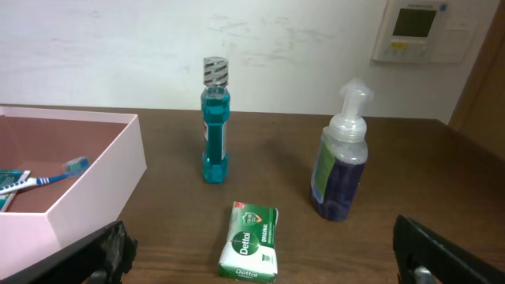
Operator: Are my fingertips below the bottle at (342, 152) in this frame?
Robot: yes
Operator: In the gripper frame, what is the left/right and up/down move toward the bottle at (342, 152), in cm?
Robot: right: 10.6, down: 6.4
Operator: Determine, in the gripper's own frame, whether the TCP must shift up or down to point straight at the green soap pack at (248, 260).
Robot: down
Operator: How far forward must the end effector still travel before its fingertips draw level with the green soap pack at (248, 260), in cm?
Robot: 10.2
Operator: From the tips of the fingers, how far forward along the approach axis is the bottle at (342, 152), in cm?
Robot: 19.2
